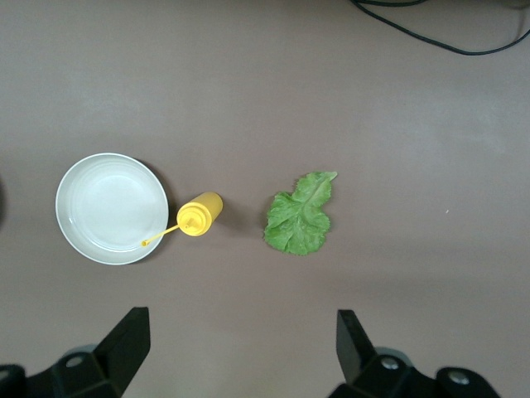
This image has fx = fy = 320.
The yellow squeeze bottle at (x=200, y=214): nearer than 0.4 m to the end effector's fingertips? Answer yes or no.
Yes
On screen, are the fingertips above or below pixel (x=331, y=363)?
Above
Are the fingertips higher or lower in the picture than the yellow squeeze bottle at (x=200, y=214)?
Lower
